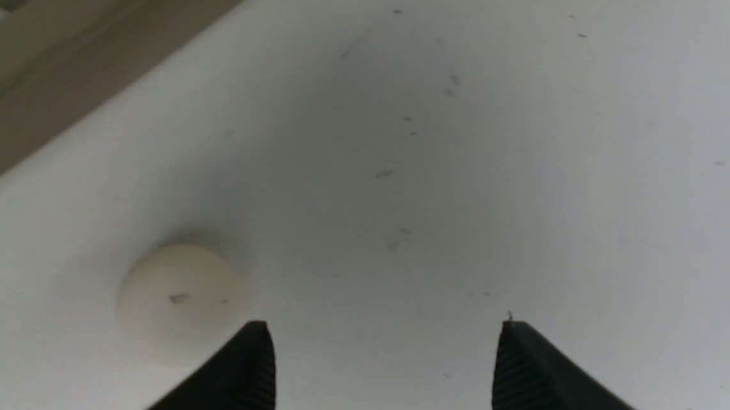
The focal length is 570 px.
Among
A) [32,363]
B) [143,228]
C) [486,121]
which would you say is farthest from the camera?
[486,121]

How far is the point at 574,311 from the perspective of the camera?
0.778 ft

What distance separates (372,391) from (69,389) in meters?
0.102

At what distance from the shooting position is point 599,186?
0.860 feet

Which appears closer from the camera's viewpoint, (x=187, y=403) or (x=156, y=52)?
(x=187, y=403)

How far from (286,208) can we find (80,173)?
3.04 inches

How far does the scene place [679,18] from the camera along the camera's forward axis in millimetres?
312

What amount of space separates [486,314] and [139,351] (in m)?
0.130

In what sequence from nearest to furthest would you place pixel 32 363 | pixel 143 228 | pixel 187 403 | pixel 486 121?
pixel 187 403, pixel 32 363, pixel 143 228, pixel 486 121

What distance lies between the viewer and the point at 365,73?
26.0 centimetres

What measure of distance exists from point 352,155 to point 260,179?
0.040 metres

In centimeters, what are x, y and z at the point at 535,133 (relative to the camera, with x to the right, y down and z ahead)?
(7.9, -3.3, 26.6)

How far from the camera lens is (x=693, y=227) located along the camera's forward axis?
264mm

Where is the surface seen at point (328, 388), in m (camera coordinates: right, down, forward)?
(-0.013, 0.067, 0.208)

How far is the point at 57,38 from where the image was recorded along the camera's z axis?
0.453ft

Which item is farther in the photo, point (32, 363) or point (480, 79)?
point (480, 79)

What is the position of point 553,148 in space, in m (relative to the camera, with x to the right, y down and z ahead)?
(0.087, -0.026, 0.265)

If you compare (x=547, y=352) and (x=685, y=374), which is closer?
(x=547, y=352)

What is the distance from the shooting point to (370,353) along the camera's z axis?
0.706ft

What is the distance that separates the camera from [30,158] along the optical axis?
0.218 meters

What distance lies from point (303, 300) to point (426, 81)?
0.383 ft

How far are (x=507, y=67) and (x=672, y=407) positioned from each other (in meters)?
0.165

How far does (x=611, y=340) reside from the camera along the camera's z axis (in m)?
0.235
